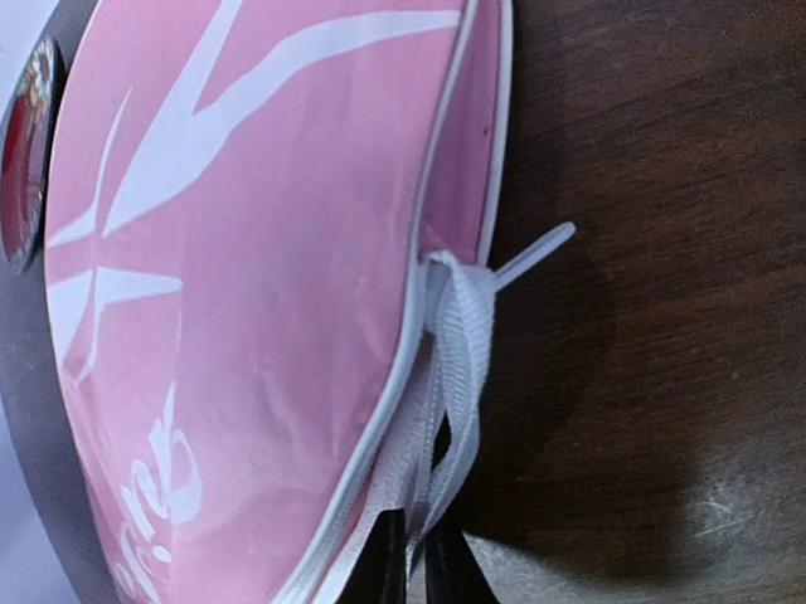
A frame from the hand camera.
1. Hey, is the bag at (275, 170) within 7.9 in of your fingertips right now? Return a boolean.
true
